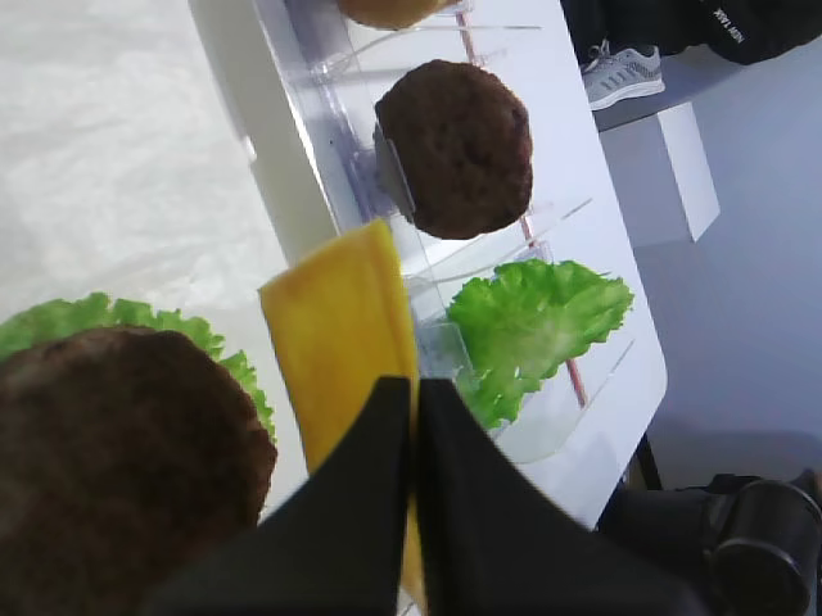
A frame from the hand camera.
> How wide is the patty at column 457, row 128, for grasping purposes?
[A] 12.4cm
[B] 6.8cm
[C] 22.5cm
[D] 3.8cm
B
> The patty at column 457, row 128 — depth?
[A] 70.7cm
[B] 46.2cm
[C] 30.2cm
C
